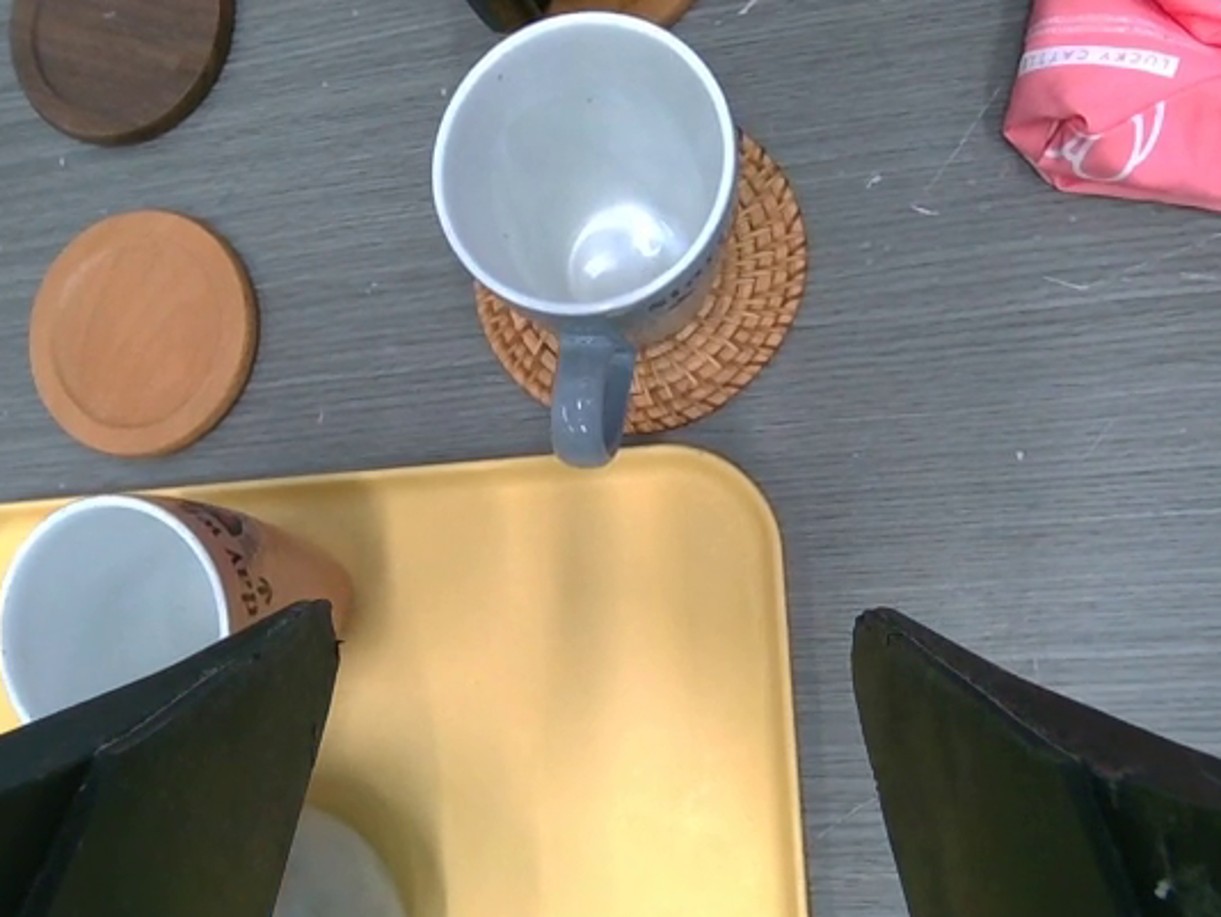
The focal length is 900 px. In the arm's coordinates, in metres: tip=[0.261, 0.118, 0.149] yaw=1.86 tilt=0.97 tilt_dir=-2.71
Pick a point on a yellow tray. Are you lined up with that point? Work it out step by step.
Yellow tray: pixel (561, 758)
Where the gripper would land if it went straight down: (683, 609)
Offset right in the picture: about -0.040 m
Offset up in the picture: about -0.048 m
Picture right, in the arm's axes = (cos(yaw), sin(yaw)) = (cos(1.86), sin(1.86)) = (-0.285, 0.958)
Picture up, in the arm's axes = (-sin(yaw), cos(yaw)) = (-0.958, -0.285)
Move = offset right * picture right + offset up * picture up = -0.040 * (-0.285, 0.958) + (-0.048) * (-0.958, -0.285) = (0.057, -0.025) m
Target = tip + move = (0.261, 0.118) + (0.057, -0.025) = (0.318, 0.093) m
Length of the move = sqrt(0.057^2 + (-0.025)^2) = 0.062 m
Lined up (within 0.02 m)? 0.062 >= 0.02, so no
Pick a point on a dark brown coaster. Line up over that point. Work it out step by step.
Dark brown coaster: pixel (120, 40)
Where the gripper would land if it went straight down: (683, 609)
Offset right in the picture: about -0.203 m
Offset up in the picture: about 0.206 m
Picture right, in the arm's axes = (cos(yaw), sin(yaw)) = (cos(1.86), sin(1.86)) = (-0.285, 0.958)
Picture up, in the arm's axes = (-sin(yaw), cos(yaw)) = (-0.958, -0.285)
Move = offset right * picture right + offset up * picture up = -0.203 * (-0.285, 0.958) + 0.206 * (-0.958, -0.285) = (-0.139, -0.253) m
Target = tip + move = (0.261, 0.118) + (-0.139, -0.253) = (0.122, -0.135) m
Length of the move = sqrt((-0.139)^2 + (-0.253)^2) = 0.289 m
Lined up already (within 0.02 m)? 0.289 >= 0.02, so no
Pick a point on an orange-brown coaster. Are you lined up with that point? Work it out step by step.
Orange-brown coaster: pixel (145, 319)
Where the gripper would land if it went straight down: (683, 609)
Offset right in the picture: about -0.190 m
Offset up in the picture: about 0.102 m
Picture right, in the arm's axes = (cos(yaw), sin(yaw)) = (cos(1.86), sin(1.86)) = (-0.285, 0.958)
Picture up, in the arm's axes = (-sin(yaw), cos(yaw)) = (-0.958, -0.285)
Move = offset right * picture right + offset up * picture up = -0.190 * (-0.285, 0.958) + 0.102 * (-0.958, -0.285) = (-0.044, -0.211) m
Target = tip + move = (0.261, 0.118) + (-0.044, -0.211) = (0.217, -0.093) m
Length of the move = sqrt((-0.044)^2 + (-0.211)^2) = 0.216 m
Lined up (within 0.02 m)? 0.216 >= 0.02, so no
